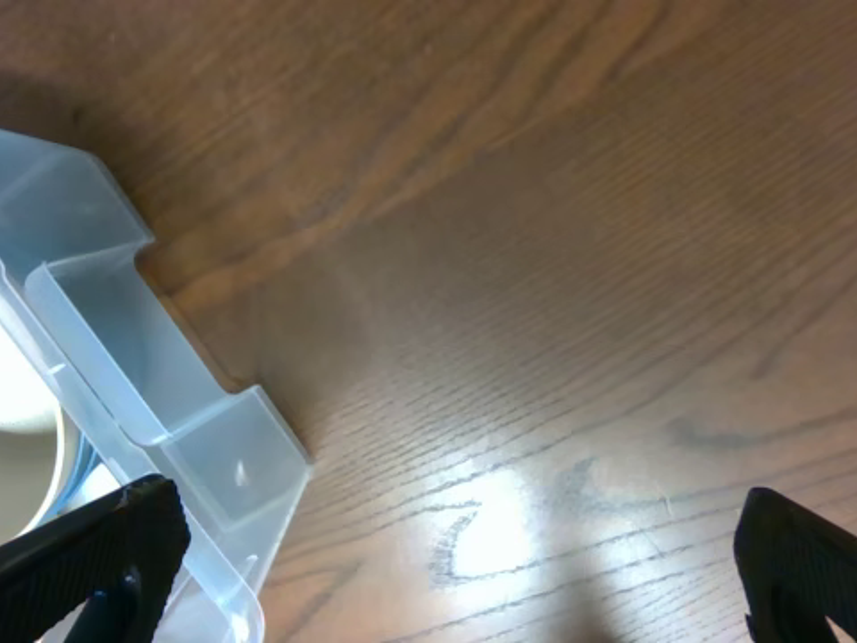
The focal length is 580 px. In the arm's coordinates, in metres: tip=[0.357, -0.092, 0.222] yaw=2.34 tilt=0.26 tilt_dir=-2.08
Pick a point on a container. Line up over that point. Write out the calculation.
Container: pixel (15, 197)
Going straight down, the gripper lands at: (485, 306)
Offset right in the picture ~ -0.213 m
Offset up in the picture ~ 0.057 m
Picture right, in the arm's axes = (cos(yaw), sin(yaw)) = (cos(2.34), sin(2.34)) = (-0.696, 0.718)
Picture up, in the arm's axes = (-sin(yaw), cos(yaw)) = (-0.718, -0.696)
Move = offset right * picture right + offset up * picture up = -0.213 * (-0.696, 0.718) + 0.057 * (-0.718, -0.696) = (0.107, -0.193) m
Goal = tip + move = (0.357, -0.092) + (0.107, -0.193) = (0.464, -0.285) m
Length of the move = sqrt(0.107**2 + (-0.193)**2) = 0.221 m
Lined up to begin with (within 0.02 m)? 0.221 >= 0.02, so no
